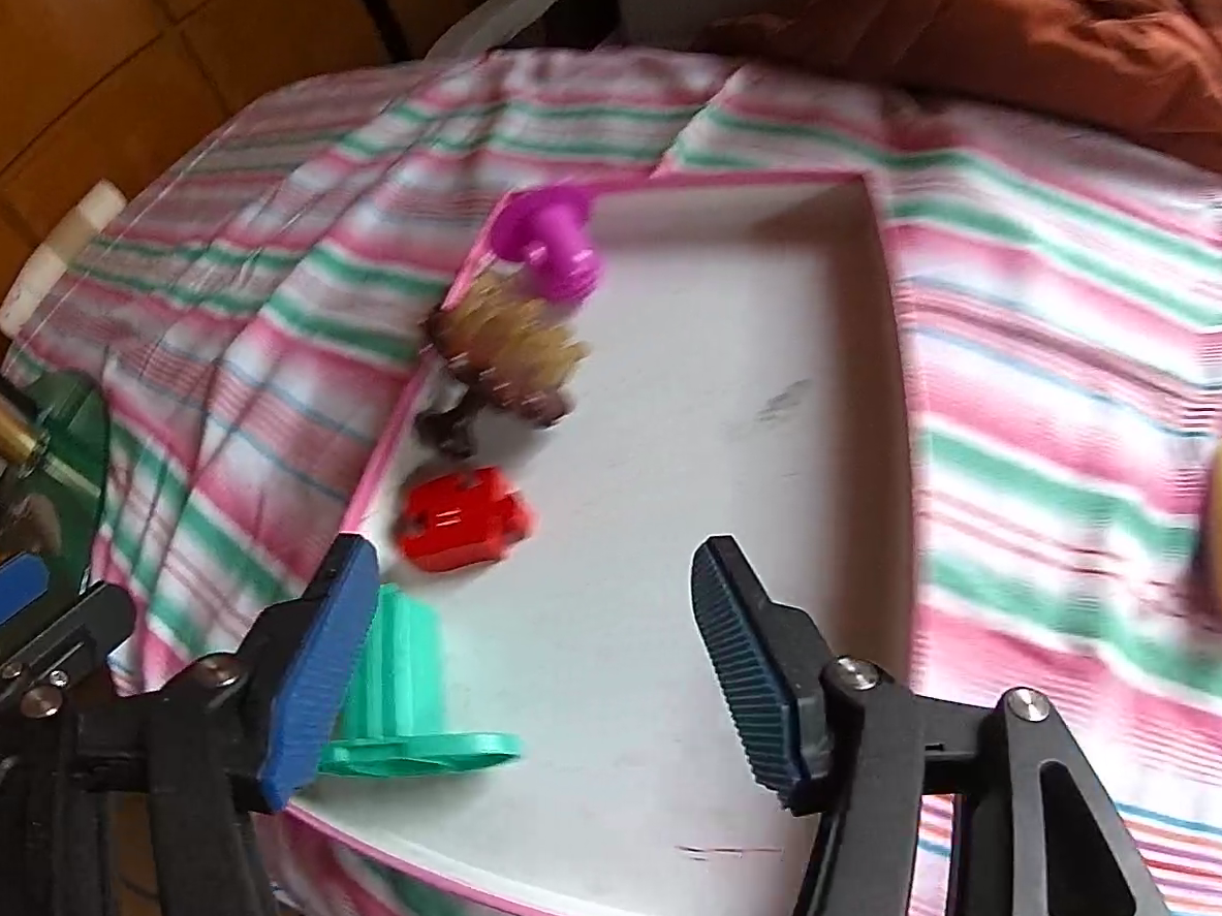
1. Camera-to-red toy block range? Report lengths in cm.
~22.4 centimetres.
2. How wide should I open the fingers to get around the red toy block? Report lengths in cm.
~3.7 centimetres.
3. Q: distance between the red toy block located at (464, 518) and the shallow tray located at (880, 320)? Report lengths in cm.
~17.8 centimetres.
